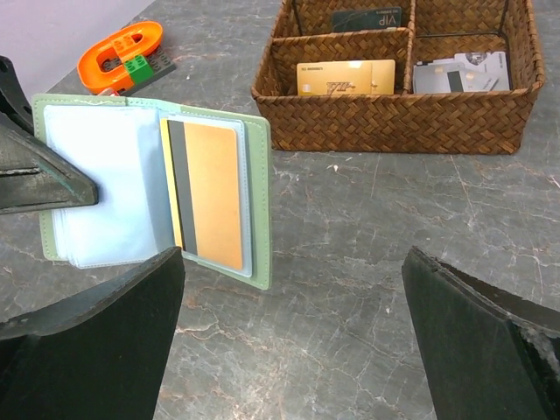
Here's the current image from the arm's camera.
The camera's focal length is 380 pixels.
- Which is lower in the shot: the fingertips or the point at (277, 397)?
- The point at (277, 397)
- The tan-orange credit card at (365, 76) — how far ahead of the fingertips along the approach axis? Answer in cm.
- 29.6cm
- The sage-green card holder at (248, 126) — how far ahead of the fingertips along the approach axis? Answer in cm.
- 7.0cm
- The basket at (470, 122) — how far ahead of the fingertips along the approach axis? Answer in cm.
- 19.4cm
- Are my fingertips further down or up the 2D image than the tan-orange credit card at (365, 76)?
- Down
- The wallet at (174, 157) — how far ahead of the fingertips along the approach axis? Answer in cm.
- 8.1cm
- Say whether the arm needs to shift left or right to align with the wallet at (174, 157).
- Left
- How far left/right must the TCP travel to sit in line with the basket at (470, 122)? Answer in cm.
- Right by 15.7cm
